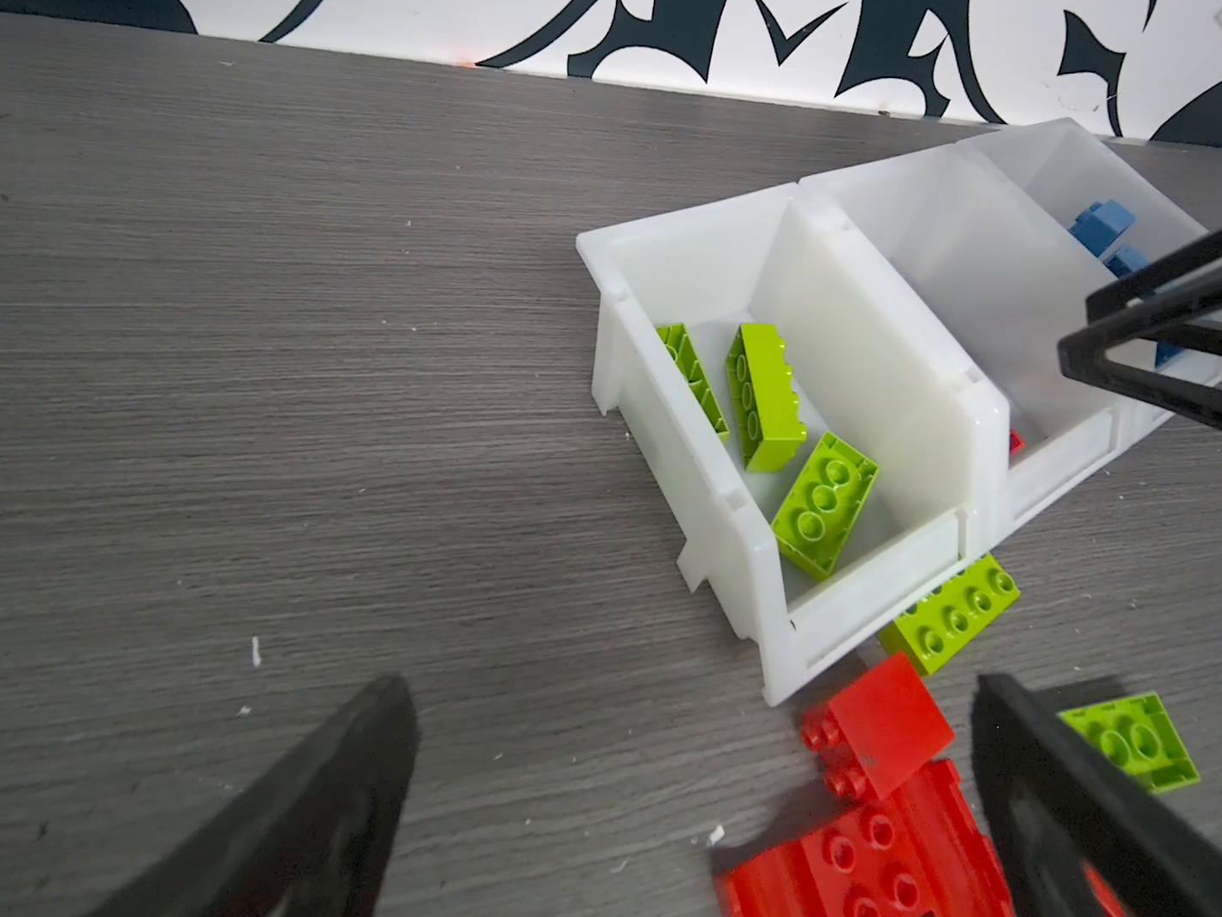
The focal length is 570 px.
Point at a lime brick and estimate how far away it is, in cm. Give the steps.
Location: (827, 497)
Opposite edges: (791, 488), (853, 523)
Span in the image = sqrt((853 - 791)^2 + (523 - 488)^2) = 71 px
Actual span: about 3.2 cm
Distance from the camera = focal length * actual span / span in the image = 570 * 3.2 / 71 = 25.7 cm
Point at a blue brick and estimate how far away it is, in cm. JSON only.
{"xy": [1106, 219], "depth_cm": 35.6}
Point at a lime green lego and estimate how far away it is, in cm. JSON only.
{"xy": [1130, 729], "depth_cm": 24.3}
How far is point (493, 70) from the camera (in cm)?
42.7
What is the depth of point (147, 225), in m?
0.299
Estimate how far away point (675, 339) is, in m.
0.296
